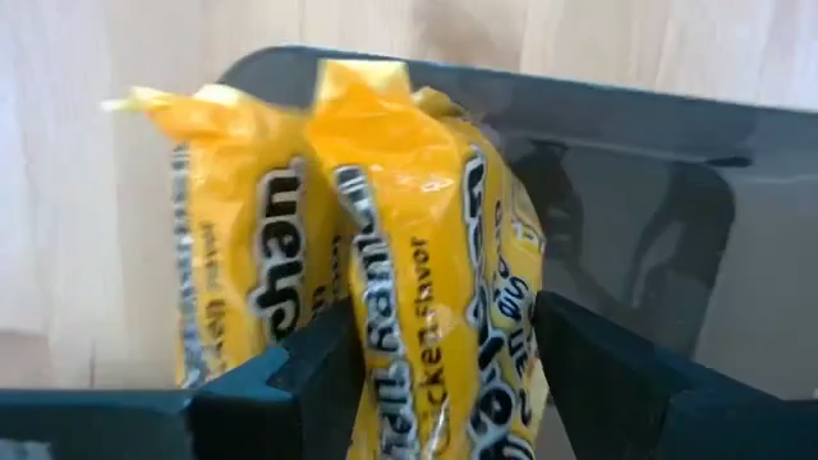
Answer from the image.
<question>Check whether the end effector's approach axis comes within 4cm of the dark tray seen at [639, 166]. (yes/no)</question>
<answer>No.</answer>
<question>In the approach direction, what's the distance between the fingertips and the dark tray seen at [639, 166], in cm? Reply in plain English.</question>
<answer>Roughly 7.7cm ahead of the tips.</answer>
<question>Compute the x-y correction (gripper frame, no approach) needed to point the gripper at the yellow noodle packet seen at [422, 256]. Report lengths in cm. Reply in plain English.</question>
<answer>It needs 0.8cm to the left and 2.5cm up.</answer>
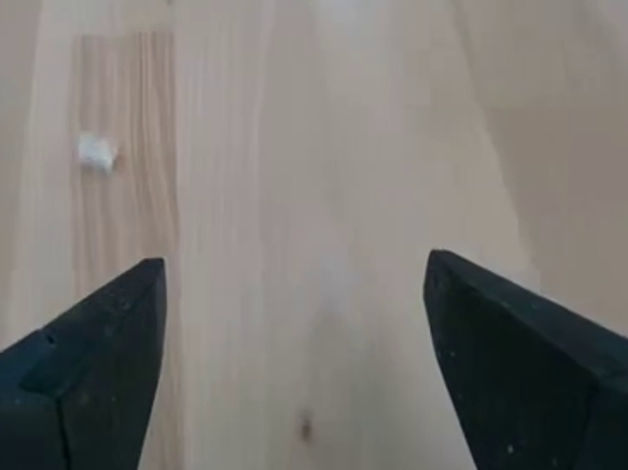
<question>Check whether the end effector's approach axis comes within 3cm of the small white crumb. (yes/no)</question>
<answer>No.</answer>
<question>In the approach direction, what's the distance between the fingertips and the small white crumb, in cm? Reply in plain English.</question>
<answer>Roughly 6.6cm ahead of the tips.</answer>
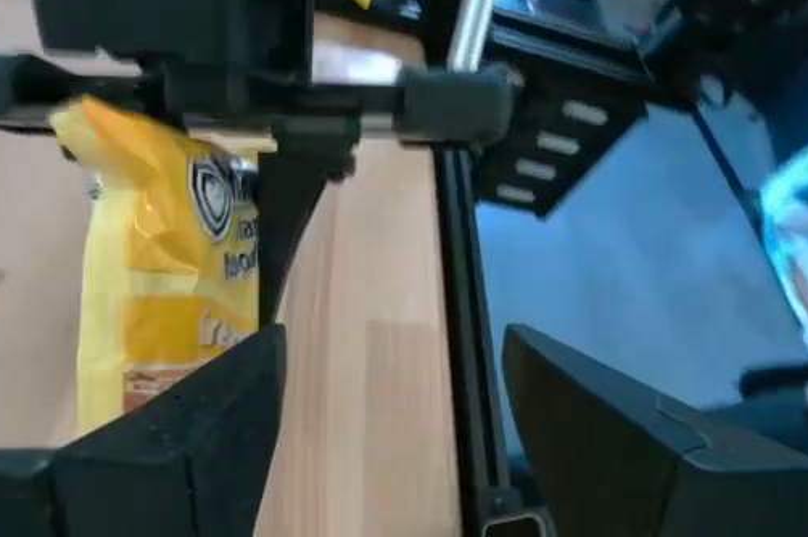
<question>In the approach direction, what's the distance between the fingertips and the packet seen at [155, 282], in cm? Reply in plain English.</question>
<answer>Roughly 1.6cm ahead of the tips.</answer>
